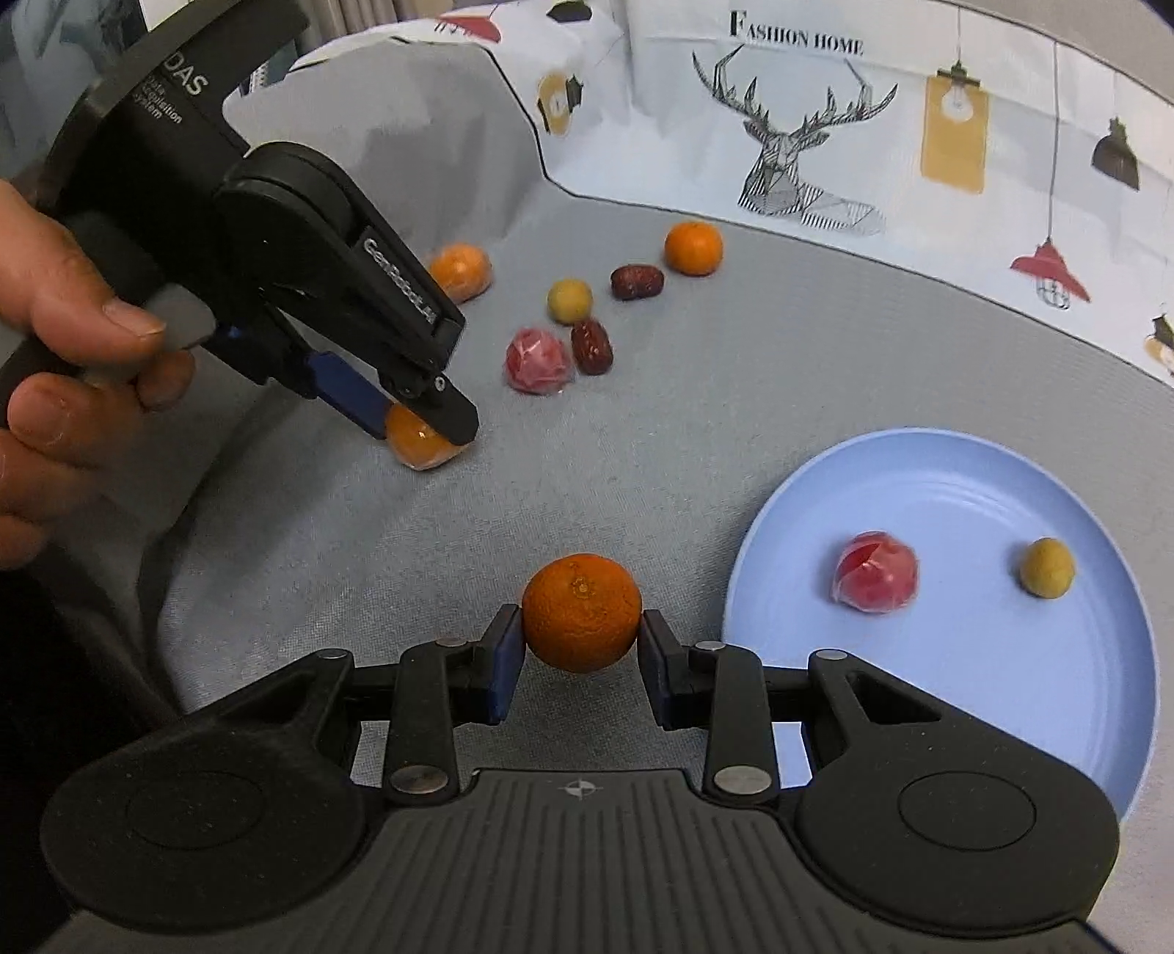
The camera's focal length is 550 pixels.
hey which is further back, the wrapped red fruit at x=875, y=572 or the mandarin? wrapped red fruit
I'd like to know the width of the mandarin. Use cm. 3.0
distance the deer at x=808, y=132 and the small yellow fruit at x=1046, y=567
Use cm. 40.7
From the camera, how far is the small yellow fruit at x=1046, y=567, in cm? 16.7
